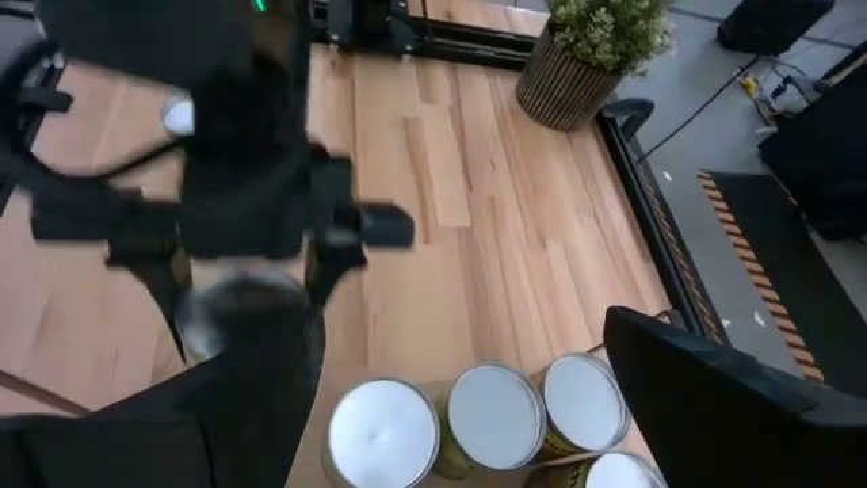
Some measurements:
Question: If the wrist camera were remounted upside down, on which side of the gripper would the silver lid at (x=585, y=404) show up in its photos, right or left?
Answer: left

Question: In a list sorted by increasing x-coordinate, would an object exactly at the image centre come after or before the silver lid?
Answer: before

